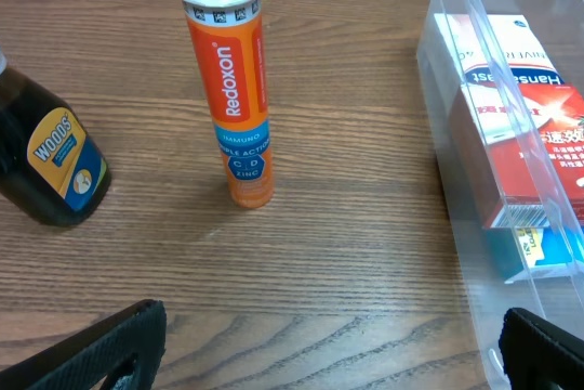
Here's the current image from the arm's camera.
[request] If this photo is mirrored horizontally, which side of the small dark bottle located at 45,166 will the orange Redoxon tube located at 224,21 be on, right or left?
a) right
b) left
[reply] b
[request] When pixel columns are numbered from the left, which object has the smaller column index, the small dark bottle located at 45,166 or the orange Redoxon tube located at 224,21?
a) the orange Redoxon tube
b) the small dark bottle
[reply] b
